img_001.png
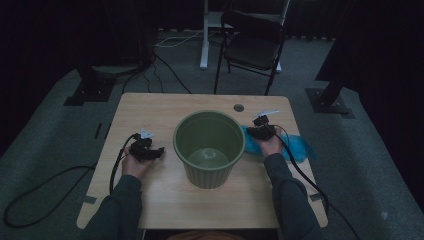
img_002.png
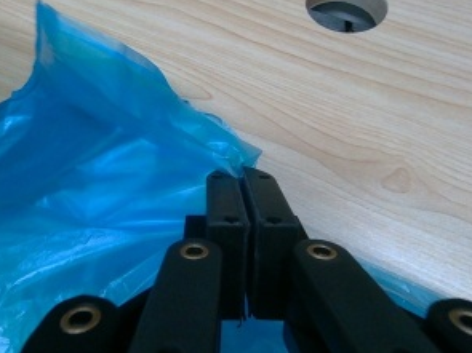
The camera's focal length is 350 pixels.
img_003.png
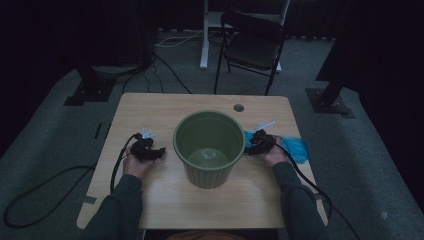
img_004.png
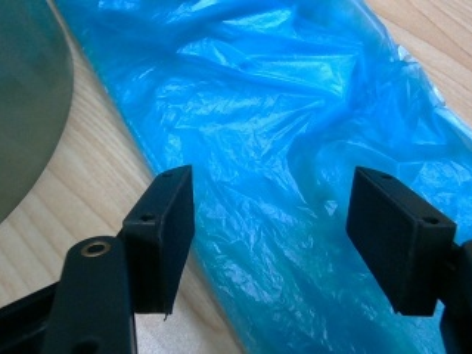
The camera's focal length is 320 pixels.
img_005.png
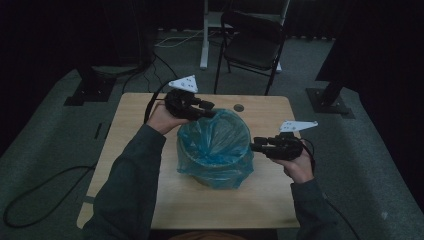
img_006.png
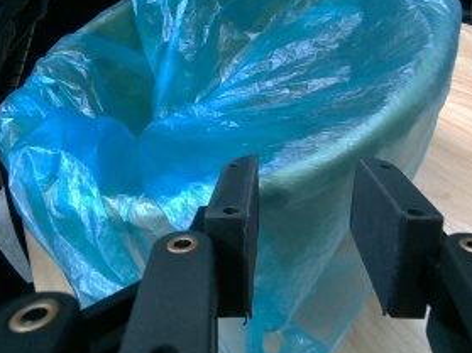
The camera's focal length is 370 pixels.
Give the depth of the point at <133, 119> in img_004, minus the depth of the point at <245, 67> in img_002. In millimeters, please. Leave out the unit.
-73
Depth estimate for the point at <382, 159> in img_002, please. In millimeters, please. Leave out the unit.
181
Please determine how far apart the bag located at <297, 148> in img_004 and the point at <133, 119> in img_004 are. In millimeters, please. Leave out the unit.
68
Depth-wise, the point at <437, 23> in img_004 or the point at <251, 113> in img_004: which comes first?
point at <251, 113> in img_004
